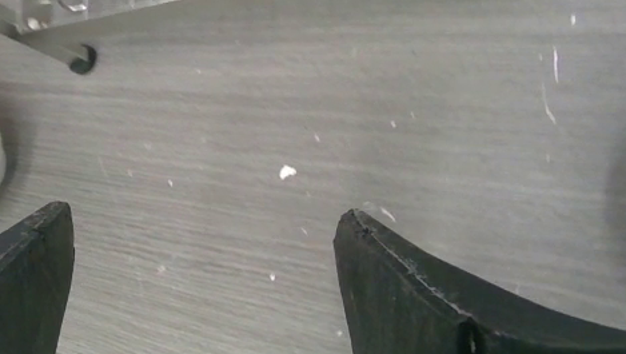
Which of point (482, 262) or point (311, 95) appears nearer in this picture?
point (482, 262)

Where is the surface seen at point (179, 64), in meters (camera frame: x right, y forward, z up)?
(-0.093, 0.389, 0.078)

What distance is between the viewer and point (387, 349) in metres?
0.111

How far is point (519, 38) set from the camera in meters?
0.322

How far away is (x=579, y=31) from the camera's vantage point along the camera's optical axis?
313 mm

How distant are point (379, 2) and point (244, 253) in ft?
0.560

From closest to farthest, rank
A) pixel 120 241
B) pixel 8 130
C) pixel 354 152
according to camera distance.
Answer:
1. pixel 354 152
2. pixel 120 241
3. pixel 8 130

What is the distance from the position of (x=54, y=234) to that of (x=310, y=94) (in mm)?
246

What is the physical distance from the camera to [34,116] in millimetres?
427

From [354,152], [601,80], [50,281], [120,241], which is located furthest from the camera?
[120,241]

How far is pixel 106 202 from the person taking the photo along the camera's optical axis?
1.285 ft

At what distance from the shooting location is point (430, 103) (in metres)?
0.332

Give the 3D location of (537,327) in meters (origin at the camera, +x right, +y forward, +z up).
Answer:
(0.027, 0.079, -0.019)

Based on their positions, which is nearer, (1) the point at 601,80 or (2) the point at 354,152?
(1) the point at 601,80

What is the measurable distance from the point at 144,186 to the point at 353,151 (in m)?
0.145

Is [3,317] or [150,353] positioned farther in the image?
[150,353]

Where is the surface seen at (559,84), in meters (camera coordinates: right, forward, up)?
(0.122, 0.313, 0.047)

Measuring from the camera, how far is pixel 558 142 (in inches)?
12.16

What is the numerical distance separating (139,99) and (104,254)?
11.2 centimetres

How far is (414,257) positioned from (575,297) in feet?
0.708

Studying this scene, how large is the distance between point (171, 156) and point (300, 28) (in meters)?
0.119

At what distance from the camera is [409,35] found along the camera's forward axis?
0.341 metres

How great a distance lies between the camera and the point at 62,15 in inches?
16.92
